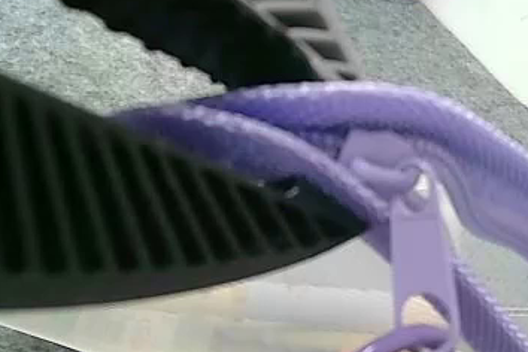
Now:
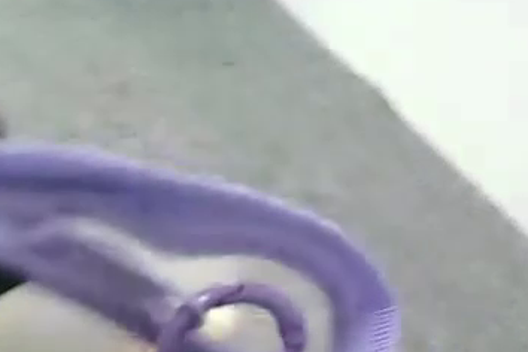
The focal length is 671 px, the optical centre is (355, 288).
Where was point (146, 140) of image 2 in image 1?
hidden
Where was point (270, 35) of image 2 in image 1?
[442, 60]
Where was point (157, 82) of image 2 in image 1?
hidden
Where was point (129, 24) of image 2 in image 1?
hidden
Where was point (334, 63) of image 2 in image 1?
[502, 91]
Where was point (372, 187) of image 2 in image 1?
out of view
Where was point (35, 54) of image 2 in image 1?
hidden
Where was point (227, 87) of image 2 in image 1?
hidden
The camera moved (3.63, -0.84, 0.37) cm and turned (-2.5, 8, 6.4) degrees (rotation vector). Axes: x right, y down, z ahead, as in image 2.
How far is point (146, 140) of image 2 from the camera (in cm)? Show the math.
In image 1: hidden, so can't triangulate
Estimated depth ~ 38.0 cm
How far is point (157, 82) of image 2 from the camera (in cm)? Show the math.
In image 1: hidden, so can't triangulate
Estimated depth ~ 41.3 cm
